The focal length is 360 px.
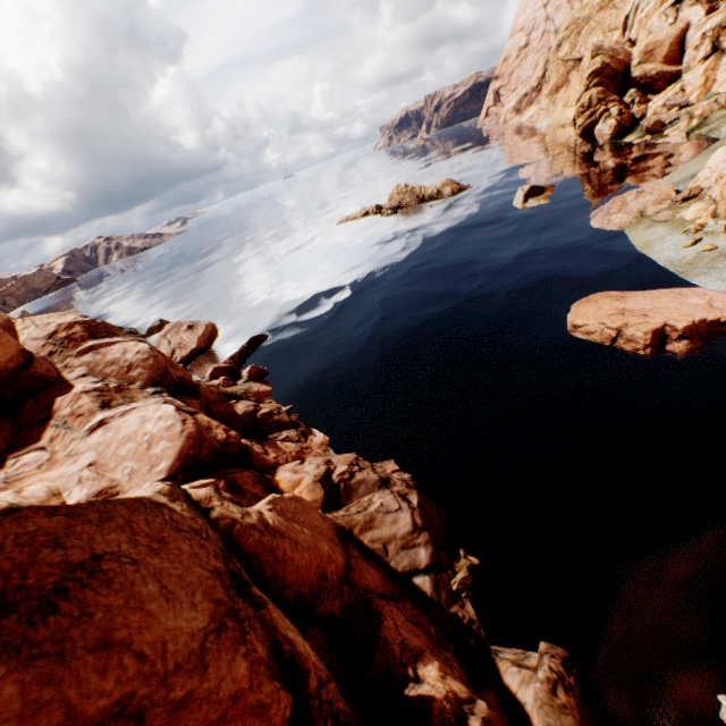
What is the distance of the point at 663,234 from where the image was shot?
655 inches

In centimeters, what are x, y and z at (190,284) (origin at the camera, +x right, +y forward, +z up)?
(-2274, 4772, 1036)

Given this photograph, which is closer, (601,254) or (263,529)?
(263,529)

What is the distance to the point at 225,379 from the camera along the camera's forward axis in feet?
55.3

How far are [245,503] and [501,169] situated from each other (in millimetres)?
47927

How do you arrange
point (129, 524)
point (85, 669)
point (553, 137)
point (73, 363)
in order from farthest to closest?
point (553, 137), point (73, 363), point (129, 524), point (85, 669)

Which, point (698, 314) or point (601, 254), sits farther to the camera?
point (601, 254)

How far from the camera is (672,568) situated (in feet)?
21.9

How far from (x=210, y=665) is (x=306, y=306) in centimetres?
2353

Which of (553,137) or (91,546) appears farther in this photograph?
(553,137)

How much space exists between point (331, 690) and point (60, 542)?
2.50 meters

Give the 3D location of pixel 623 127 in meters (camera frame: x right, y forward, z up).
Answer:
(25.39, 35.41, 22.96)

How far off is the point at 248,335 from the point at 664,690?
23.3 metres

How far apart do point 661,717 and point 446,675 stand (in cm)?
351

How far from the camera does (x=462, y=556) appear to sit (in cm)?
797

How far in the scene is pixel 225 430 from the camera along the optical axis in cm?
955

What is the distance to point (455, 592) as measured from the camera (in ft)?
24.2

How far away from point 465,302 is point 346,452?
10.1 m

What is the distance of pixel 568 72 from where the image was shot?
62.9m

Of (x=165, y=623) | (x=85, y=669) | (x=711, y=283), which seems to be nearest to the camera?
(x=85, y=669)

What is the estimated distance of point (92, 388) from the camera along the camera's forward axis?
29.6 ft

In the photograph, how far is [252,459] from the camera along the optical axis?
10031 millimetres

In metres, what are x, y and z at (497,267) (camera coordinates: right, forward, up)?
(7.50, 20.27, 5.35)
